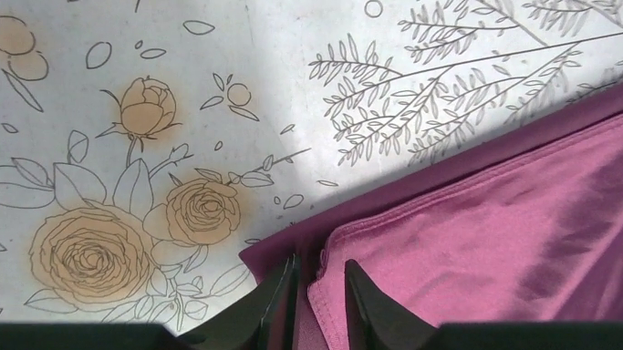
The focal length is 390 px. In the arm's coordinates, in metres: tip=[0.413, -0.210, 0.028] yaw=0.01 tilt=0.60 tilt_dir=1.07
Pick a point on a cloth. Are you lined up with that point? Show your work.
Cloth: at (575, 195)
Going straight down, the gripper lands at: (311, 250)
Gap right in the picture ≈ 0.132 m
Gap up in the picture ≈ 0.013 m
Picture right, in the arm's axes = (cos(yaw), sin(yaw)) = (cos(0.01), sin(0.01)) = (1.000, 0.010)
Picture up, in the arm's axes = (-sin(yaw), cos(yaw)) = (-0.010, 1.000)
Move = gap right × picture right + gap up × picture up = 0.132 × (1.000, 0.010) + 0.013 × (-0.010, 1.000) = (0.132, 0.014) m
Goal = tip + move = (0.413, -0.210) + (0.132, 0.014) = (0.545, -0.196) m
Distance to move = √(0.132² + 0.014²) = 0.133 m
Lined up (within 0.02 m)? 0.133 ≥ 0.02, so no
